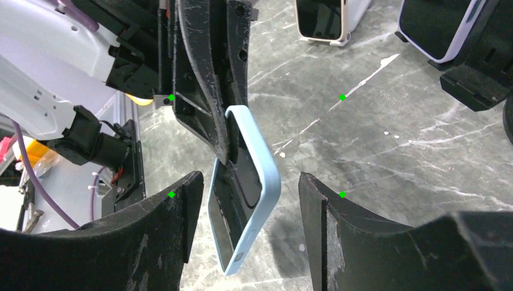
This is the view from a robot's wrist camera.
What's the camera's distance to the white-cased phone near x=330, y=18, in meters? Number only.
0.324
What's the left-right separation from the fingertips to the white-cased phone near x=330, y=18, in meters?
right: 0.090
